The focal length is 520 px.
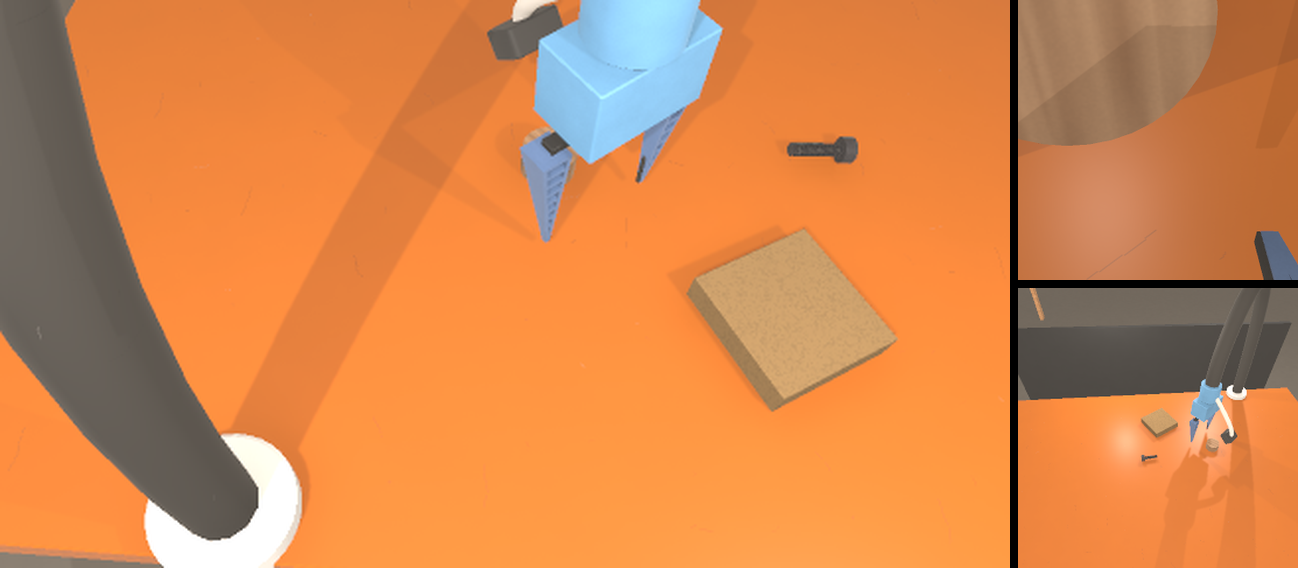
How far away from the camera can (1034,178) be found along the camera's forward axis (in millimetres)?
130

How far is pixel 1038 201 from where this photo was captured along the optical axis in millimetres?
136

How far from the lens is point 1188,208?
5.63 inches

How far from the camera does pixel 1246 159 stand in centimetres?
13.3

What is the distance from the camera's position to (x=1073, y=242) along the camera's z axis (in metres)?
0.148

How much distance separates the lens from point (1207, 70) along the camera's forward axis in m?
0.114

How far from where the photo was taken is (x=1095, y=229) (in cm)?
14.5

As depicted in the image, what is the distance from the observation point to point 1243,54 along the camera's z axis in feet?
0.368

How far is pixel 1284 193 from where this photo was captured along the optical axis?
14.3 cm
